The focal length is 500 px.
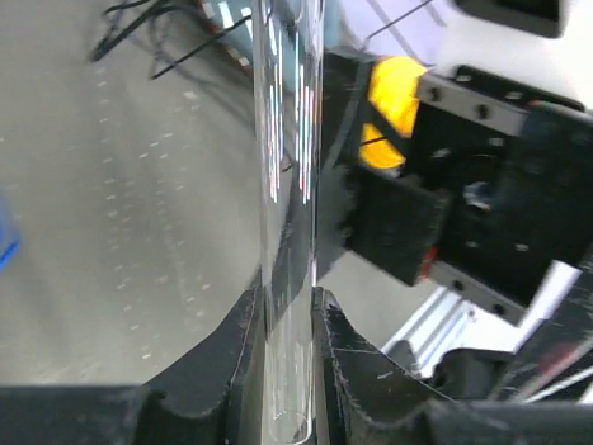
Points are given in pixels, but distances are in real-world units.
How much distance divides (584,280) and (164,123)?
331mm

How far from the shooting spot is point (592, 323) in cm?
14.8

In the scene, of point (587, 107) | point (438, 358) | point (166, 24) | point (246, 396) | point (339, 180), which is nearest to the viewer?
point (246, 396)

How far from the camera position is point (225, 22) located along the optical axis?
1.391 feet

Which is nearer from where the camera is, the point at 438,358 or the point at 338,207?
the point at 338,207

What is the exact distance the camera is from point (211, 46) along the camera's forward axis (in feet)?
1.505

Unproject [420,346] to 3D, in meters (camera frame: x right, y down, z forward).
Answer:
(0.158, 0.158, 0.627)

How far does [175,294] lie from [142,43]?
204 mm

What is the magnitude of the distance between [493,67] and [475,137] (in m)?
0.026

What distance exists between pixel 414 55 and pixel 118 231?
501 millimetres

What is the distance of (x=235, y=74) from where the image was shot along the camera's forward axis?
47.8 centimetres

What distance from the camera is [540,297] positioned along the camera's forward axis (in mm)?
196

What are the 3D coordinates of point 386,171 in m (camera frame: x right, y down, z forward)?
(0.039, -0.022, 0.219)

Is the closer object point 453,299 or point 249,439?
point 249,439

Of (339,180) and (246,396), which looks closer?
(246,396)

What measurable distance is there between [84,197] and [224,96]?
0.178 meters

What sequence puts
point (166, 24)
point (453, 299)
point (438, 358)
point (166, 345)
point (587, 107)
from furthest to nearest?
1. point (453, 299)
2. point (438, 358)
3. point (166, 24)
4. point (166, 345)
5. point (587, 107)

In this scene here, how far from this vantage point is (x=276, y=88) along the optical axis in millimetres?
120

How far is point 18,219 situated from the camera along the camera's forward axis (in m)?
0.296

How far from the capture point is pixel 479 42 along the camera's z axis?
7.22 inches

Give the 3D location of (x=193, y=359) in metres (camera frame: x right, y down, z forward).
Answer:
(-0.019, 0.026, 0.091)

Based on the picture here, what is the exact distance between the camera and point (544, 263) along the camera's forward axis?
0.613 feet

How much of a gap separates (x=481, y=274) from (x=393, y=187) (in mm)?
54
